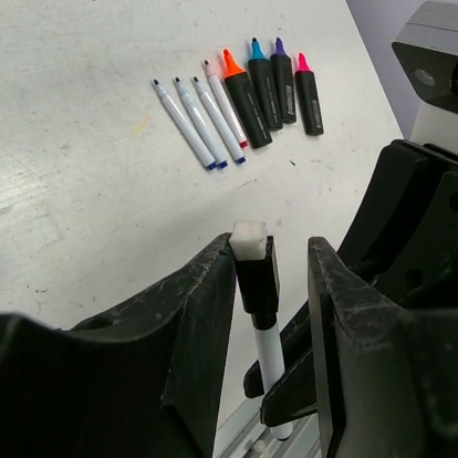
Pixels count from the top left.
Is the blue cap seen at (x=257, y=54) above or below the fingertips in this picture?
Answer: The blue cap seen at (x=257, y=54) appears above the fingertips in the picture.
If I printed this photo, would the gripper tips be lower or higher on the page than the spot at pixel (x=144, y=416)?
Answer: The gripper tips are higher in the photo.
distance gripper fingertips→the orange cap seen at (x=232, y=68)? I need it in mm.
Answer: Estimated at 304 millimetres.
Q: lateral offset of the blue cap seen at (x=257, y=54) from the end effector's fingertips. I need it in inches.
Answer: Roughly 1.1 inches left for the blue cap seen at (x=257, y=54).
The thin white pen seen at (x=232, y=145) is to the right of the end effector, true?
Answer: No
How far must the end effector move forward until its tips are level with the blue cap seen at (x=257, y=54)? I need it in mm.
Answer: Estimated 315 millimetres.
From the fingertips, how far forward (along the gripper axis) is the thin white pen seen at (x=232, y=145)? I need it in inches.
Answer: I'd say 8.1 inches.
